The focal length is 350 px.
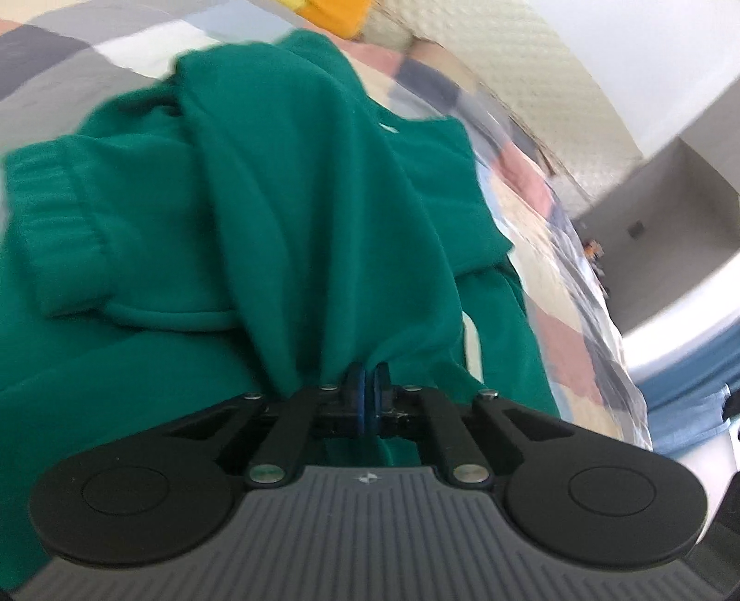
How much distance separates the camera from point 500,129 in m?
0.803

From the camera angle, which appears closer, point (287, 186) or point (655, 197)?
point (287, 186)

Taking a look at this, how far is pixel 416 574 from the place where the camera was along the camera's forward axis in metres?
0.036

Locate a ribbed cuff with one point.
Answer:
(50,203)

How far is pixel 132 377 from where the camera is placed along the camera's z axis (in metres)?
0.111

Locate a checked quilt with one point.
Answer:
[526,179]

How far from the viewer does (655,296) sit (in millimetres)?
1201

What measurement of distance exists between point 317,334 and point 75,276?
108 mm

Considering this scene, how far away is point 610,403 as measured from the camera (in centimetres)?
54.7

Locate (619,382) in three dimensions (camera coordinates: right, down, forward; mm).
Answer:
(577, 216, 631)

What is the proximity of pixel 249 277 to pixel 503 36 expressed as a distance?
1.200 m

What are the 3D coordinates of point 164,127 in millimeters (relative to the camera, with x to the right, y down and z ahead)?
(-128, -101, 169)

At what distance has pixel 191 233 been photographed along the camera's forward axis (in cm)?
15.4

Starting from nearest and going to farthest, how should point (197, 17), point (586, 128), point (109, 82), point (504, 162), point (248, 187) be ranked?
point (248, 187), point (109, 82), point (197, 17), point (504, 162), point (586, 128)

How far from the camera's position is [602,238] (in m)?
1.416

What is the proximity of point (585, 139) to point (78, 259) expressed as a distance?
1.471 metres

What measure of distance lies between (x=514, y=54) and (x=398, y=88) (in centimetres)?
59.2

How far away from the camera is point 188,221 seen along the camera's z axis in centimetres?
15.3

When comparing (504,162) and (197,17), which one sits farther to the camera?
(504,162)
